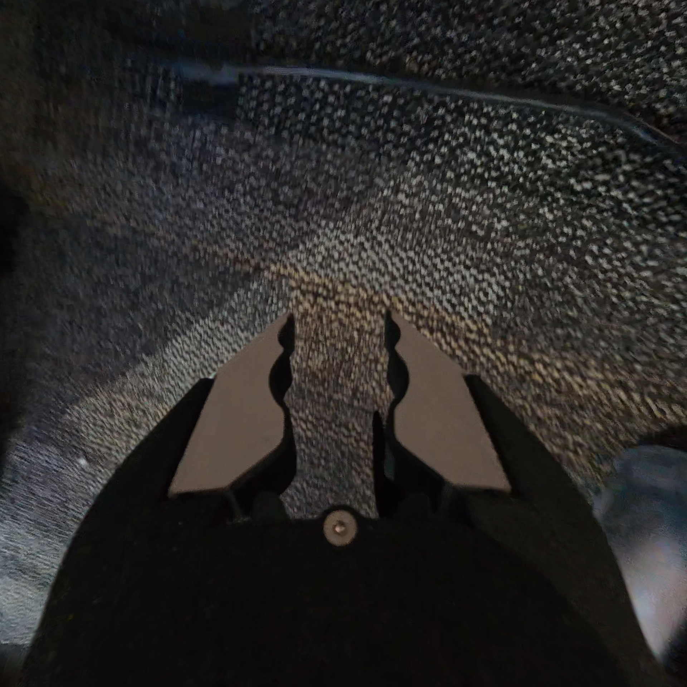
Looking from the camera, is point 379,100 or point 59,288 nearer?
point 379,100

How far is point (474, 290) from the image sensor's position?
230mm

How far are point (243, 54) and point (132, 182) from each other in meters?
0.141

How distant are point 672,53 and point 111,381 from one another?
0.520 meters

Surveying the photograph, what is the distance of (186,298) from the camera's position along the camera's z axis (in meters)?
0.271

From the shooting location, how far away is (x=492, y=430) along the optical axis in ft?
0.242

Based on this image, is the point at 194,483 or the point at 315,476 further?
the point at 315,476

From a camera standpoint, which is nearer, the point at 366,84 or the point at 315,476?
the point at 366,84

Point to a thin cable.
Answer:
(409, 87)

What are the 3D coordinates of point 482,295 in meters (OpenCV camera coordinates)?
(0.110, -0.038, 0.230)

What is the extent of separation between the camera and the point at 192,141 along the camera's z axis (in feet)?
0.799

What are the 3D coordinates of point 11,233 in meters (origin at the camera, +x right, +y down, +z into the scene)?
(-0.329, -0.109, 0.286)

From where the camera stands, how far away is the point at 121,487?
2.43 inches

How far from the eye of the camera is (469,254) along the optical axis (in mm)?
226

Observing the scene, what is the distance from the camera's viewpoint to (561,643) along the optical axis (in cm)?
3.9

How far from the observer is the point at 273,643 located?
0.129 ft

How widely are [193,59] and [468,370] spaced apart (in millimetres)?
336

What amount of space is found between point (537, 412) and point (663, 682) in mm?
231
